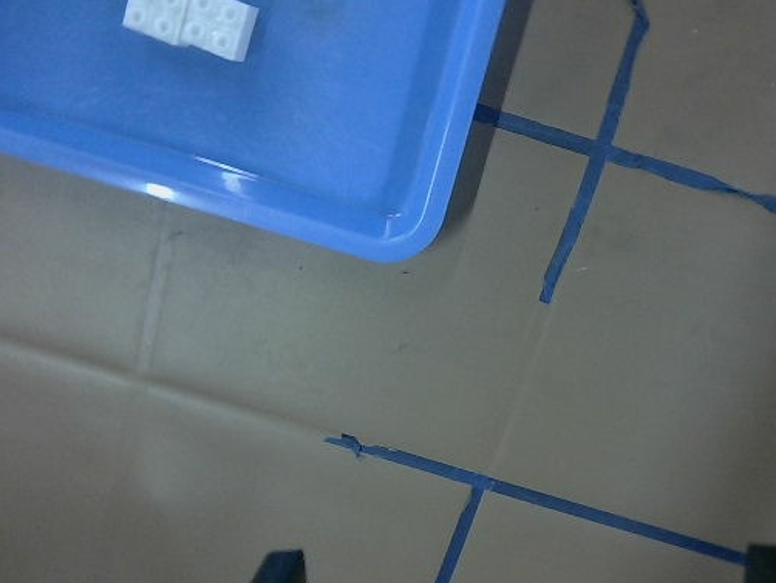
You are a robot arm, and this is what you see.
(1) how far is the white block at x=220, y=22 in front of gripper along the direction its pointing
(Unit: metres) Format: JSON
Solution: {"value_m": 0.267}
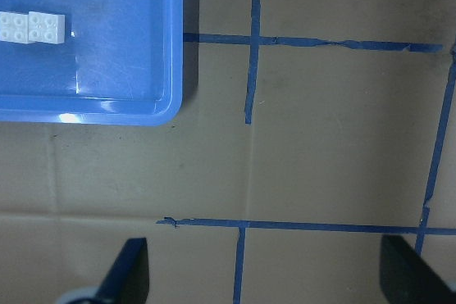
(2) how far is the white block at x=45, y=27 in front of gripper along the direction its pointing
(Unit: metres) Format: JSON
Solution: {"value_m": 0.272}
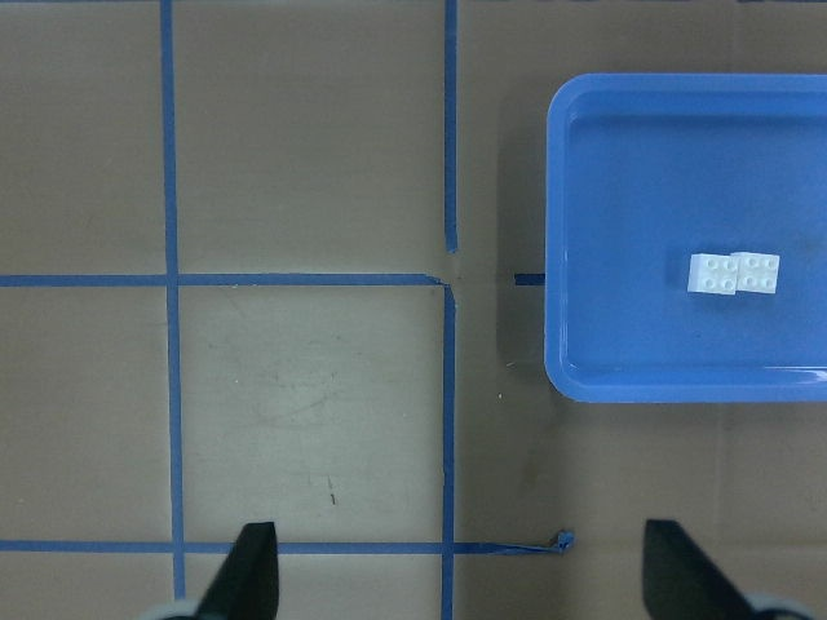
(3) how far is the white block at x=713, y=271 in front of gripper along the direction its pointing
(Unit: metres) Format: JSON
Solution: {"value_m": 0.345}
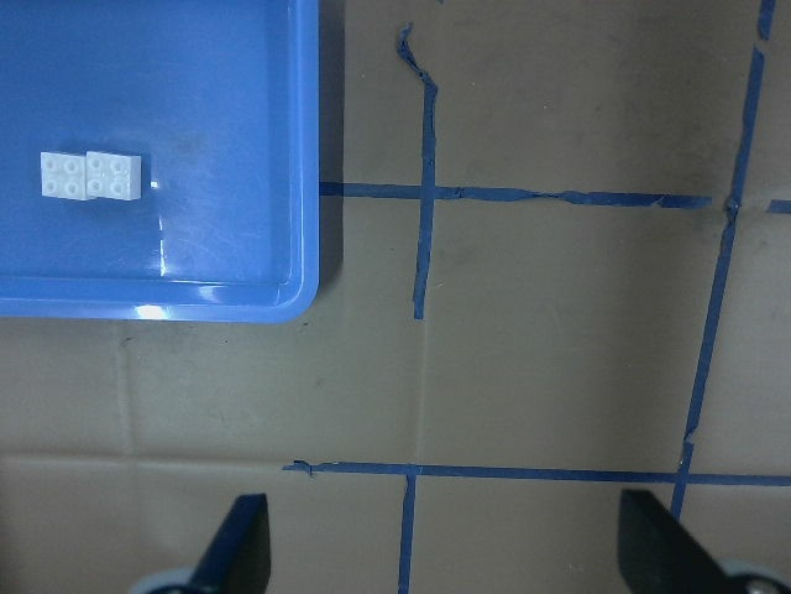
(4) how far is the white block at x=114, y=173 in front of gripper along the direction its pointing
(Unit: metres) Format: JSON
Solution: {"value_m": 0.271}
